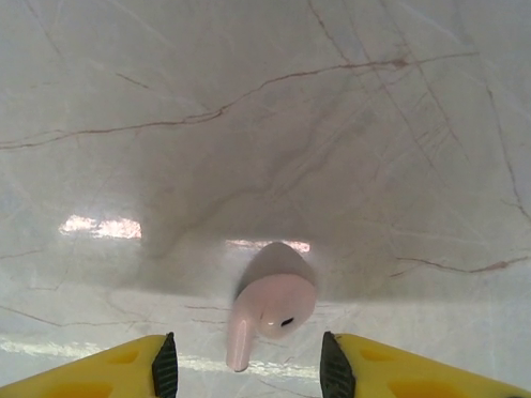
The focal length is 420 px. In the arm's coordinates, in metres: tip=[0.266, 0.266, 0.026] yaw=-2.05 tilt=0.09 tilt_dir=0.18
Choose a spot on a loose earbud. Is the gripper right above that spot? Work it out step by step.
Loose earbud: at (273, 297)
Spot straight below the gripper: (249, 322)
Gap right in the image ≈ 0.005 m
Gap up in the image ≈ 0.007 m
Image right, in the arm's axes = (cos(yaw), sin(yaw)) = (cos(-2.05), sin(-2.05)) = (-0.461, -0.887)
Image up, in the arm's axes = (-sin(yaw), cos(yaw)) = (0.887, -0.461)
Move = gap right × image right + gap up × image up = 0.005 × (-0.461, -0.887) + 0.007 × (0.887, -0.461) = (0.004, -0.008) m
New position = tip + move = (0.266, 0.266) + (0.004, -0.008) = (0.270, 0.258) m
Length of the move = √(0.004² + (-0.008)²) = 0.009 m
Lined up (within 0.02 m)? 0.009 < 0.02, so yes
